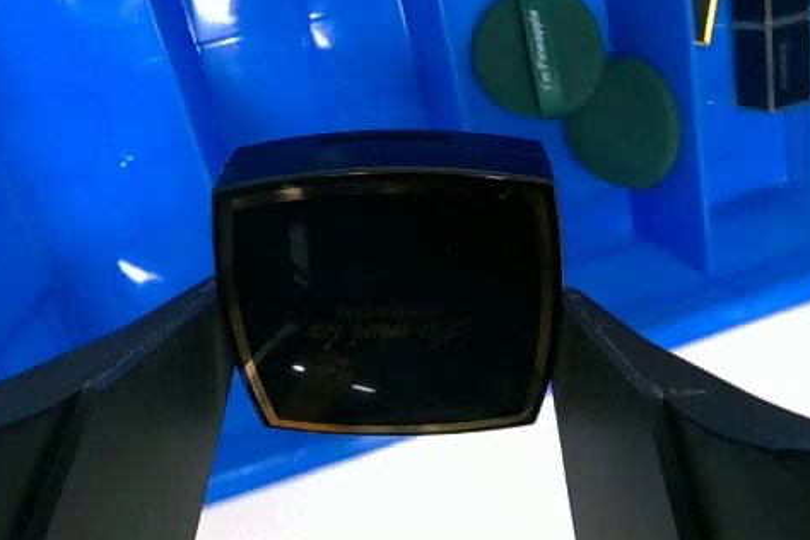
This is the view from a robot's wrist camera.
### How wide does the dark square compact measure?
6.6 cm.

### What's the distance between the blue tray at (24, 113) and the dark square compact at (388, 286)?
18.1 cm.

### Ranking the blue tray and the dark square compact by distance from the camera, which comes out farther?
The blue tray.

